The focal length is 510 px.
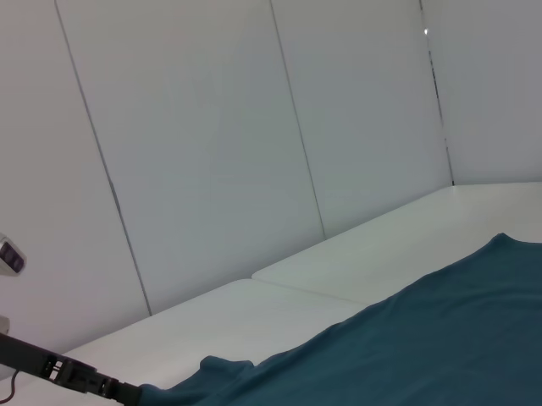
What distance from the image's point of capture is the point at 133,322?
0.939m

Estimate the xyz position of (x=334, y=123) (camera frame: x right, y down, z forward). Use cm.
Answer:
(13.2, -18.8, 116.2)

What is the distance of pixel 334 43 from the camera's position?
1155 millimetres

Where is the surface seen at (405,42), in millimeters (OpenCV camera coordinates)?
(315, -399, 1259)

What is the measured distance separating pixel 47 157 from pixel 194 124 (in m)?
0.269

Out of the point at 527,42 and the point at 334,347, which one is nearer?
the point at 334,347

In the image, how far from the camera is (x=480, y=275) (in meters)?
0.659

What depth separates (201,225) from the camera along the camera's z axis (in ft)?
3.316

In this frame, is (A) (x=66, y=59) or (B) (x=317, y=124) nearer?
(A) (x=66, y=59)

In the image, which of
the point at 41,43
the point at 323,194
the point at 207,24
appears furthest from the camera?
the point at 323,194

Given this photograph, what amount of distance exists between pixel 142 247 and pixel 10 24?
0.428 metres

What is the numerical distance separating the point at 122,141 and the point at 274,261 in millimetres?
397

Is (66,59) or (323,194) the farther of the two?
(323,194)

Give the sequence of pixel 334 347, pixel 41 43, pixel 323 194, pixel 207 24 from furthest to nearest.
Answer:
pixel 323 194 > pixel 207 24 > pixel 41 43 > pixel 334 347

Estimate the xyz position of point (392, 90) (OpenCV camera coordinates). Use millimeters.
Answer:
(281, -280, 1243)

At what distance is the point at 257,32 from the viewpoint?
3.463 ft

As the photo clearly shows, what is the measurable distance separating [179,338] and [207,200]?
339 mm

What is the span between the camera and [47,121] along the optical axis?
0.866 meters

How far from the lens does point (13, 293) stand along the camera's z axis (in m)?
0.847

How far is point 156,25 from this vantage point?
0.952 meters

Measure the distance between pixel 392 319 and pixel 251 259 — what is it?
0.503m

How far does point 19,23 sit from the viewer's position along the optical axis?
0.839m

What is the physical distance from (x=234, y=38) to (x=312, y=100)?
0.715 feet
